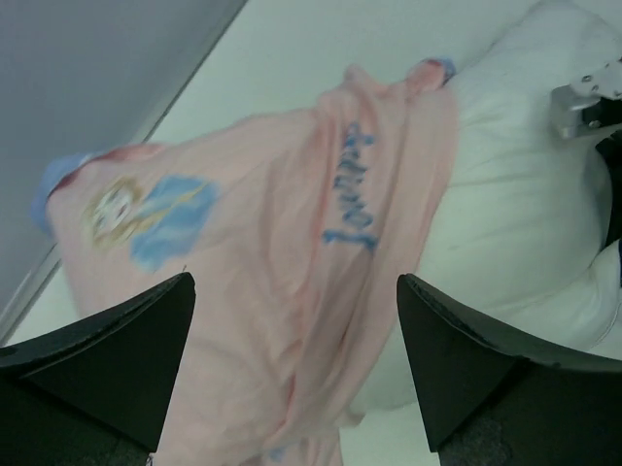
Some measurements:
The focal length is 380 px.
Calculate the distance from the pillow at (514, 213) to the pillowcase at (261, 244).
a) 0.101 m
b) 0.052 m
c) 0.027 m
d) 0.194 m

d

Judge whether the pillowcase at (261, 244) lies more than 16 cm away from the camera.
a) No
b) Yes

b

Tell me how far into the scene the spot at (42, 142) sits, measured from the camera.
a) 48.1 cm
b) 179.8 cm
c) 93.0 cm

a

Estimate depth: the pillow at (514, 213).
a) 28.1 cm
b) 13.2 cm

a

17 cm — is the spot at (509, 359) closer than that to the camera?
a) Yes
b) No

a

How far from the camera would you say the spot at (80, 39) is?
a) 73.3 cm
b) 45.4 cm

b

